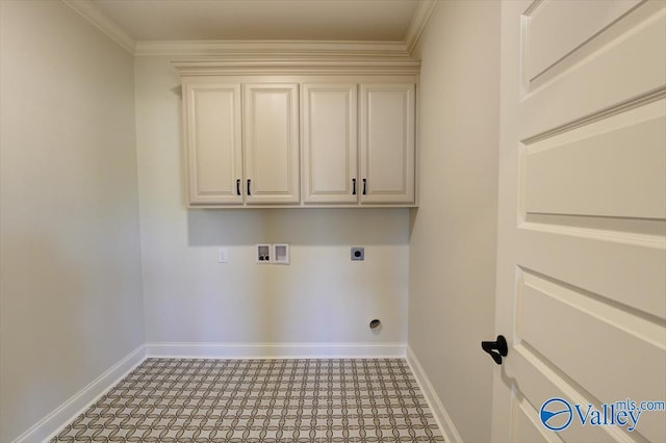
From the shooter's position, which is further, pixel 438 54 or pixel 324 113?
pixel 324 113

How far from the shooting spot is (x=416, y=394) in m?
2.02

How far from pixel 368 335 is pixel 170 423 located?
1.53 m

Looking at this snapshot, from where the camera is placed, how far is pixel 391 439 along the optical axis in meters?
1.64

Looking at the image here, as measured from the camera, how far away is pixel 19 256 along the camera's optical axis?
1.51 m

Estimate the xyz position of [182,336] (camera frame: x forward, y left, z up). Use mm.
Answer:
(2506, 1305, -998)

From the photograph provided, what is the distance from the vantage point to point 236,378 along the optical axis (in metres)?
2.22

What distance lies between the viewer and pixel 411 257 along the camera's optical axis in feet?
7.87

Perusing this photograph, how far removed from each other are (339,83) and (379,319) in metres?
1.94

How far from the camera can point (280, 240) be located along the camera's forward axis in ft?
8.16

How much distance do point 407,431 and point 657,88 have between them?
1.91m

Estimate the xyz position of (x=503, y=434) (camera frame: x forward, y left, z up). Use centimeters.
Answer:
(85, -50, -63)

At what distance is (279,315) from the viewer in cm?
251

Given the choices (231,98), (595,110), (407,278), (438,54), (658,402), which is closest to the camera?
(658,402)

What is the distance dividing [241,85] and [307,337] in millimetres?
2090

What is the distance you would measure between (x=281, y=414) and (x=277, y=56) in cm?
261

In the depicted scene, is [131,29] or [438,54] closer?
[438,54]

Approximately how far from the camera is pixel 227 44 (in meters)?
2.35

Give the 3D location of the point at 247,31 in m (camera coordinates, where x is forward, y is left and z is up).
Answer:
(2.22, 0.66, 1.46)

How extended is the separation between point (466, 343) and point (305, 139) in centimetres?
165

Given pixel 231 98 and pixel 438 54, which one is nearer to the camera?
pixel 438 54

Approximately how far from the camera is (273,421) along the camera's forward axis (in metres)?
1.77

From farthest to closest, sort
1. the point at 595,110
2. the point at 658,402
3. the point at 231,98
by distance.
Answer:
the point at 231,98 → the point at 595,110 → the point at 658,402
